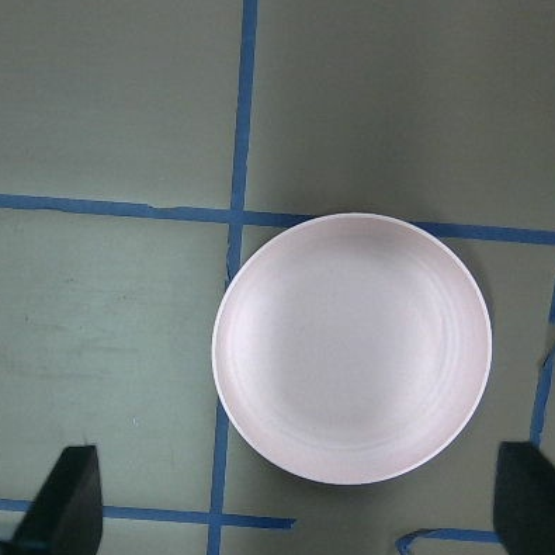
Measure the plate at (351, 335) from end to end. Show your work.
Actual size ≈ 19.7 cm
Edges: (212, 349), (491, 349)
Apparent size = 491 − 212 = 279 px
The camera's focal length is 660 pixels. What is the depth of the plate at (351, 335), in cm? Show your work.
Distance from the camera = focal length × actual size ÷ apparent size = 660 × 19.7 ÷ 279 = 46.6 cm
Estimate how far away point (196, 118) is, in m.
0.461
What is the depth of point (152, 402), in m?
0.502
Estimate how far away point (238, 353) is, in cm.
48.2
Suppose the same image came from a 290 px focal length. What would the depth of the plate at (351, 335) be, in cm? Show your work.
Distance from the camera = focal length × actual size ÷ apparent size = 290 × 19.7 ÷ 279 = 20.5 cm
